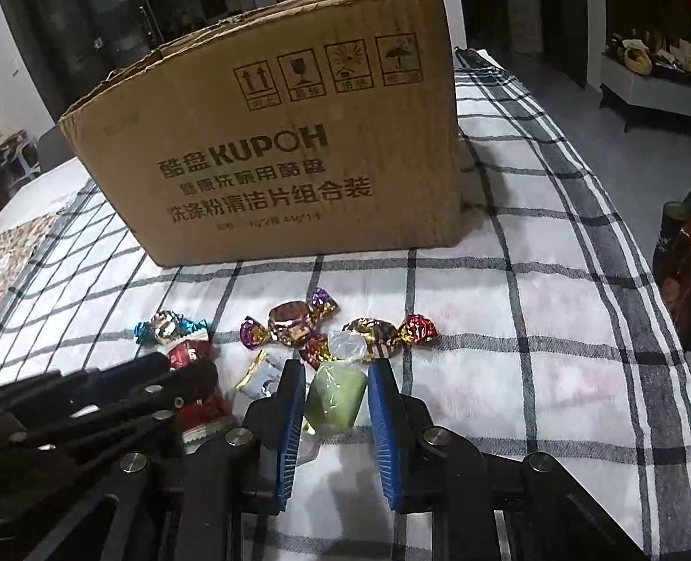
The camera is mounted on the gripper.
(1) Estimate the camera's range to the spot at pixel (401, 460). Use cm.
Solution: Somewhere near 7 cm.
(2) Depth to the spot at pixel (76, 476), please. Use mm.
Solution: 59 mm.
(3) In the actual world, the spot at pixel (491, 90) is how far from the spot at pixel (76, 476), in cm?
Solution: I'd say 49 cm.
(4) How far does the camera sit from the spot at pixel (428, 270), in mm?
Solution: Roughly 208 mm.
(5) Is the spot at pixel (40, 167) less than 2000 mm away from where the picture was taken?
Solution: Yes
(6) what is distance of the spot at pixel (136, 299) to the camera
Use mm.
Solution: Somewhere near 252 mm.
